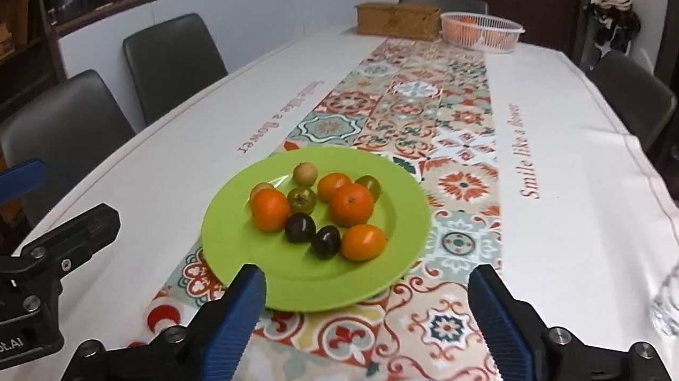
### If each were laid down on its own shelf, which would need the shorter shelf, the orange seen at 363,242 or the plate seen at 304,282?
the orange

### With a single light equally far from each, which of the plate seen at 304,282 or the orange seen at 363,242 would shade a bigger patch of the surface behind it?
the plate

